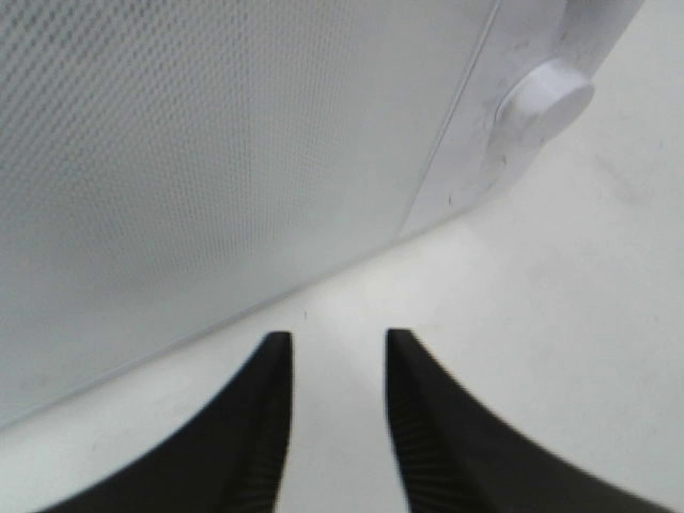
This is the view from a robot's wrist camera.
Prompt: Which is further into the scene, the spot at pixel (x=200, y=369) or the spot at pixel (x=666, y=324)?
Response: the spot at pixel (x=666, y=324)

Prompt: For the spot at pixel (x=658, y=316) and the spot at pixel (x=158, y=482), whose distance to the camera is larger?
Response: the spot at pixel (x=658, y=316)

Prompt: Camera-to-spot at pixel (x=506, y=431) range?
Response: roughly 0.079 m

